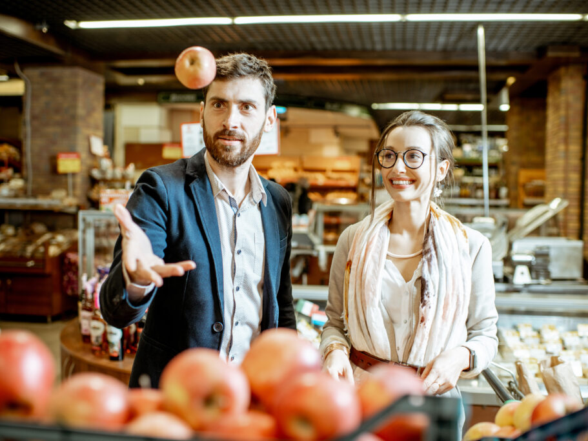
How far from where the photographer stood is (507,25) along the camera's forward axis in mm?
5668

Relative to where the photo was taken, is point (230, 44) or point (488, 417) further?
point (230, 44)

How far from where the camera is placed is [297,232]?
4125mm

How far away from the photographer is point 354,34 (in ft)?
20.1

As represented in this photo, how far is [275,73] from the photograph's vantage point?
744cm

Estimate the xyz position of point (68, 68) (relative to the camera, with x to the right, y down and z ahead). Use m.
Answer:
(-3.46, -2.34, 7.16)

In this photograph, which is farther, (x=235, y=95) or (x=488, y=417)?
(x=488, y=417)

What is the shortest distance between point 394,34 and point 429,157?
5.19 meters

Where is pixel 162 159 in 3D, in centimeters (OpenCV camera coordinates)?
(-261, -122, 925)

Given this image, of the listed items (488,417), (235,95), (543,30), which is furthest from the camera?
(543,30)

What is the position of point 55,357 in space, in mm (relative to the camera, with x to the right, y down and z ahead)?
(-2381, 1365, 4646)

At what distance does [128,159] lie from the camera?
9393mm

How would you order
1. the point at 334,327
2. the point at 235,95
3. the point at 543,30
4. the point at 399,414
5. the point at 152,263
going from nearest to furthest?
the point at 399,414, the point at 152,263, the point at 235,95, the point at 334,327, the point at 543,30

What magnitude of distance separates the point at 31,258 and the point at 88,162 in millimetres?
2045

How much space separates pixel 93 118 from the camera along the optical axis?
7.54m

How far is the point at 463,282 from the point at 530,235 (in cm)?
544

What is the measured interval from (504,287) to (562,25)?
421 cm

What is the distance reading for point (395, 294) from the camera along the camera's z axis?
151 centimetres

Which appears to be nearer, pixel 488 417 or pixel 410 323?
pixel 410 323

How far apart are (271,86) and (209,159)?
31cm

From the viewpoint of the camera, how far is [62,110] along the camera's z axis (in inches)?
284

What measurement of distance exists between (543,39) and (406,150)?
19.6 feet

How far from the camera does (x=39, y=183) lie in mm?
7267
